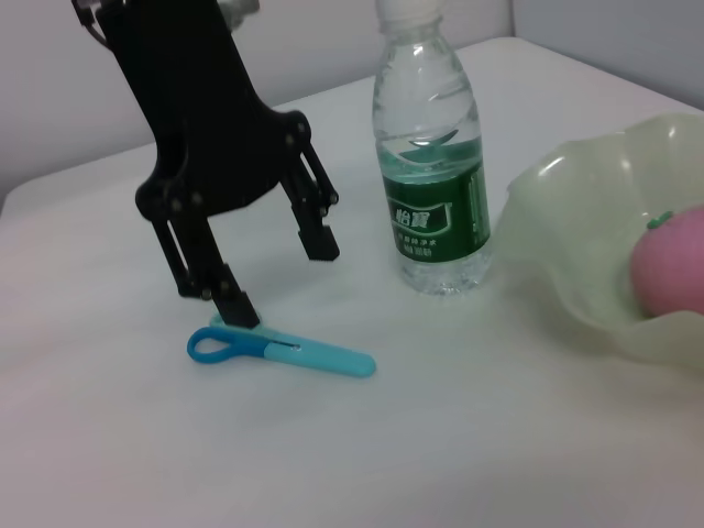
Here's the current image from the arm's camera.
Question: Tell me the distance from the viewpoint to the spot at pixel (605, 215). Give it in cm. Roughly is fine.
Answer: Its depth is about 42 cm.

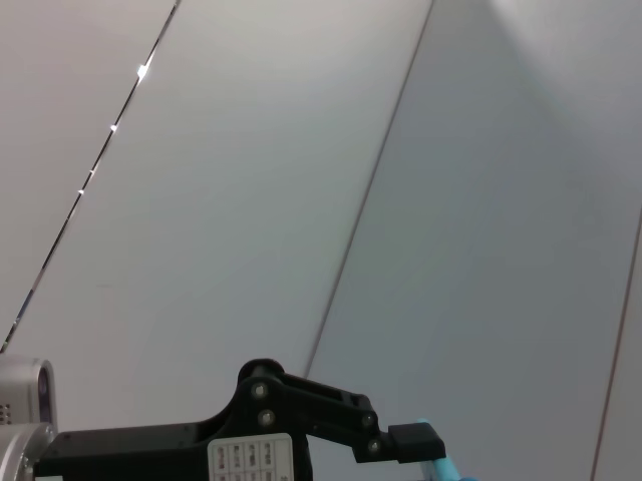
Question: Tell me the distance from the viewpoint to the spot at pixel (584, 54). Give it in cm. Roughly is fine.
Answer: Its depth is about 72 cm.

